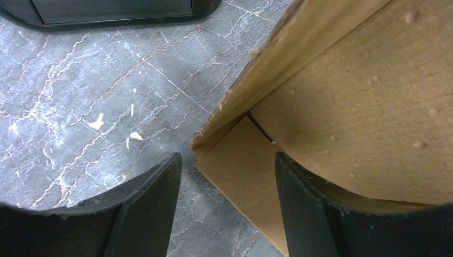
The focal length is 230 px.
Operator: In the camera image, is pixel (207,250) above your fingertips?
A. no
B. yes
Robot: A.
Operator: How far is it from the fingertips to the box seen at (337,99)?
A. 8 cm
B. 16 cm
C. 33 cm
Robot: A.
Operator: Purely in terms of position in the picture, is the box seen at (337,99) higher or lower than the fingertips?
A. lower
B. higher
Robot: B.
